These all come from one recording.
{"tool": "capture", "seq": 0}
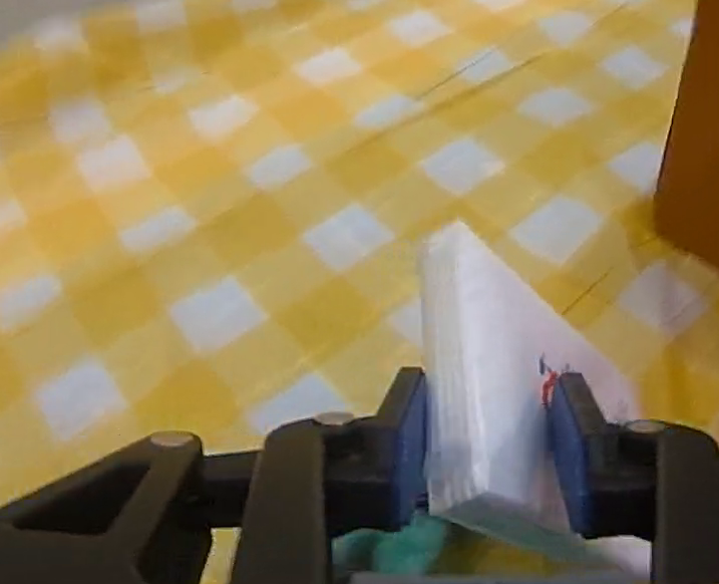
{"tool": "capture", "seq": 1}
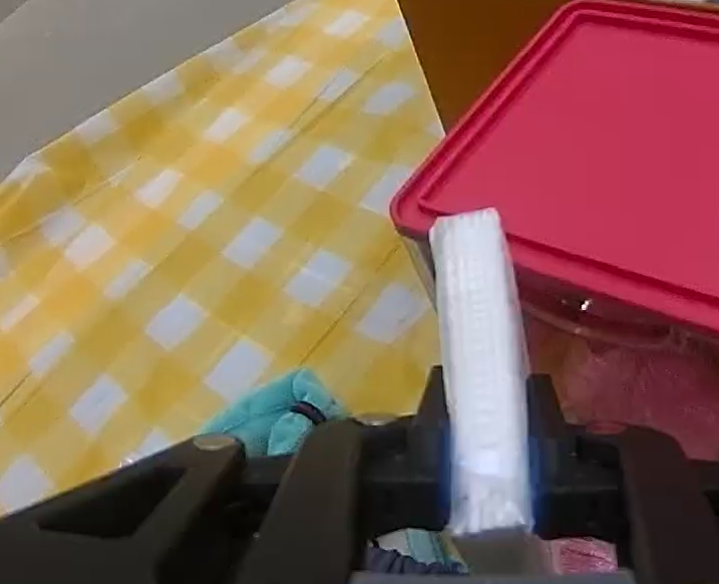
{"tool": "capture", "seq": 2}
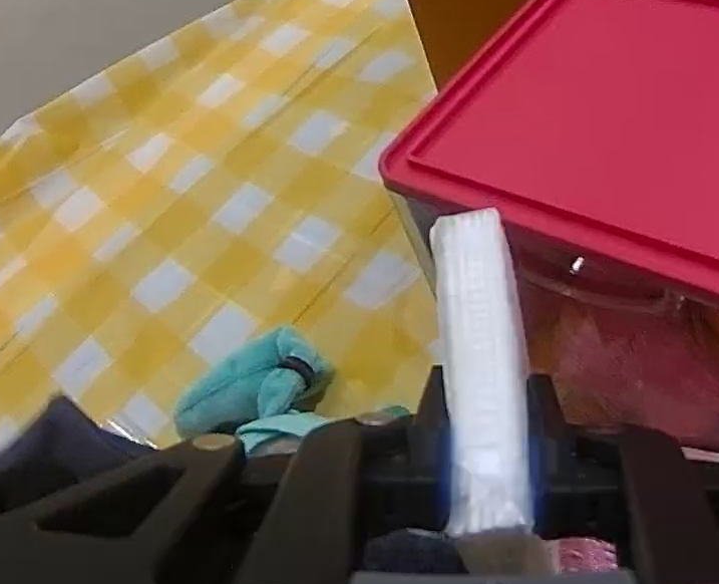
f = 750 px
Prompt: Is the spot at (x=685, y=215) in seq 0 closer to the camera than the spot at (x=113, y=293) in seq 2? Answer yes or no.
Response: yes

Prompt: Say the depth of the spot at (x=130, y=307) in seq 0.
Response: 274 mm

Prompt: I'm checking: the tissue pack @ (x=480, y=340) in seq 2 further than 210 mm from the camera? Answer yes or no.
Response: no

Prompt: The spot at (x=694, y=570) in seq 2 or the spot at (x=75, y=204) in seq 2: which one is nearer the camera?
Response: the spot at (x=694, y=570) in seq 2

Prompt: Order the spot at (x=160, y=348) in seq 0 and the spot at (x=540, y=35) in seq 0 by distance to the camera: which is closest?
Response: the spot at (x=160, y=348) in seq 0

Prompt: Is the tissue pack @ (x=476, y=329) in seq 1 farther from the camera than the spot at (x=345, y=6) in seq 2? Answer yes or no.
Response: no

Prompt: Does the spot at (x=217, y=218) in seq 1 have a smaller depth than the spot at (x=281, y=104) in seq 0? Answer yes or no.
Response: no

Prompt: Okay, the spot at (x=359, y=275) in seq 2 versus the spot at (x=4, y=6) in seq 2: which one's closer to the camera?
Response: the spot at (x=359, y=275) in seq 2

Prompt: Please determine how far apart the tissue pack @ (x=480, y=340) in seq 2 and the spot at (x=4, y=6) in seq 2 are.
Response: 888 mm

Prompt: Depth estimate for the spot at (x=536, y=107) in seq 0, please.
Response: 333 mm

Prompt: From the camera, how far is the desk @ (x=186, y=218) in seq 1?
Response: 438 mm

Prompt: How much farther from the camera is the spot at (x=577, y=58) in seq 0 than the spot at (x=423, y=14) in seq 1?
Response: 59 mm

